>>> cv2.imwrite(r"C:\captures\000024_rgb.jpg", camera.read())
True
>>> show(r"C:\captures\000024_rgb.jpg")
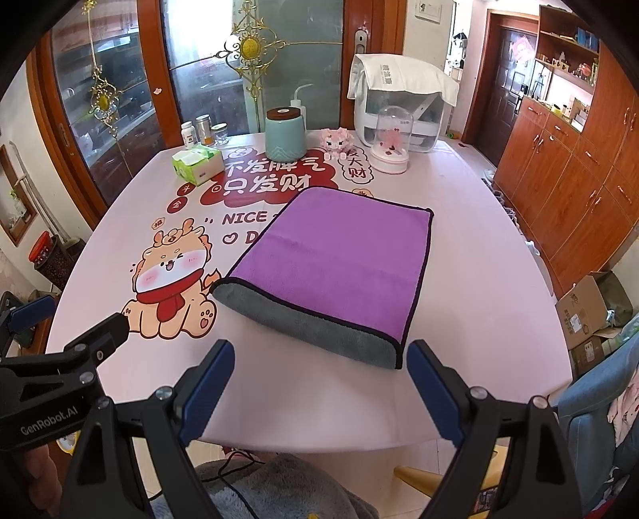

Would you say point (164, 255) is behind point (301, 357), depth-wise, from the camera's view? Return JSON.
{"answer": true}

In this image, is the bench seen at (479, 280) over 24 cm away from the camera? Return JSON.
{"answer": true}

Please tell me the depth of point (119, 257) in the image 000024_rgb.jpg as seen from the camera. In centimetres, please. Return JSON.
{"answer_cm": 41.5}

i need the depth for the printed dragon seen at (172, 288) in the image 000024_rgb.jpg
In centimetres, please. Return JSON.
{"answer_cm": 37.2}

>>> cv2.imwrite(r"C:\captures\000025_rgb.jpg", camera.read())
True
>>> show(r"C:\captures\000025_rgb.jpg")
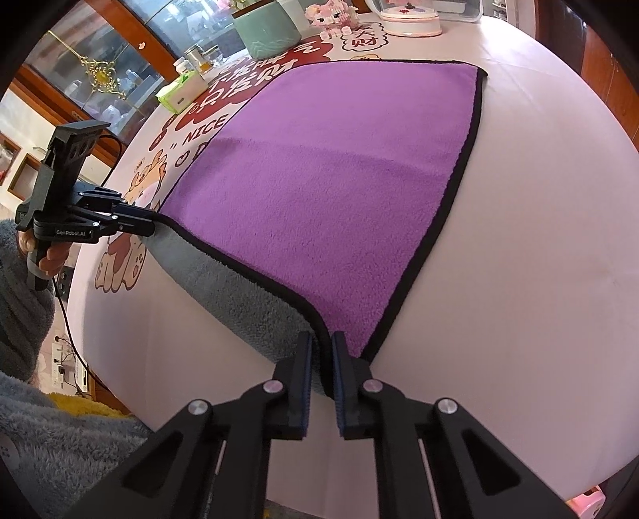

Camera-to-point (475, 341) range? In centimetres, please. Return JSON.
{"answer_cm": 11.1}

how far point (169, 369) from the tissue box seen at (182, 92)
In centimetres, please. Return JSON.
{"answer_cm": 54.3}

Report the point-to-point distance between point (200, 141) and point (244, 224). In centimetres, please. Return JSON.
{"answer_cm": 21.6}

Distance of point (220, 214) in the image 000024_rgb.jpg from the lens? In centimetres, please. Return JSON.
{"answer_cm": 48.1}

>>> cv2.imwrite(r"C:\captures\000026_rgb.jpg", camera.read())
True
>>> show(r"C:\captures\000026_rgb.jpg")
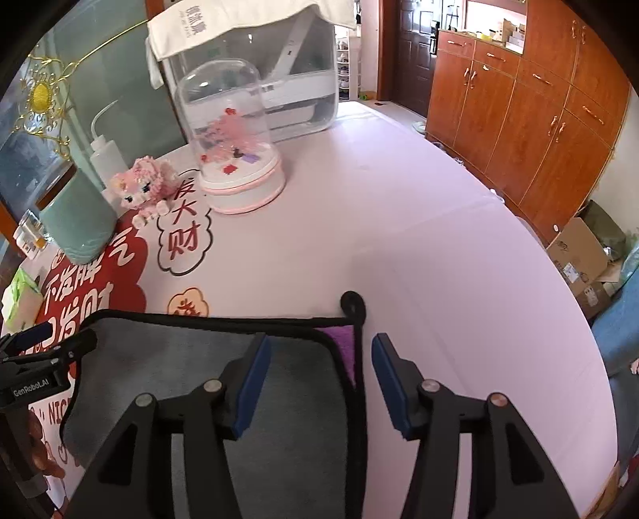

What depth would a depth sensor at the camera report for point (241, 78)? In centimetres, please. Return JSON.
{"answer_cm": 17.1}

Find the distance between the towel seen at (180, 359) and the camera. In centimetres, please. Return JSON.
{"answer_cm": 17.1}

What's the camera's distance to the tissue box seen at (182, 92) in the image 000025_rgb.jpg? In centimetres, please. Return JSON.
{"answer_cm": 35.8}

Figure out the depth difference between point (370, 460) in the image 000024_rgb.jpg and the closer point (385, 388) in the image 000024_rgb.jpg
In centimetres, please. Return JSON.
{"answer_cm": 49.2}

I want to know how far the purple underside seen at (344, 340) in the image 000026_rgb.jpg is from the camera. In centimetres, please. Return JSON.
{"answer_cm": 16.7}

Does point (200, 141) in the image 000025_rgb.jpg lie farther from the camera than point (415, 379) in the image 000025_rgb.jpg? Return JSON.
{"answer": true}

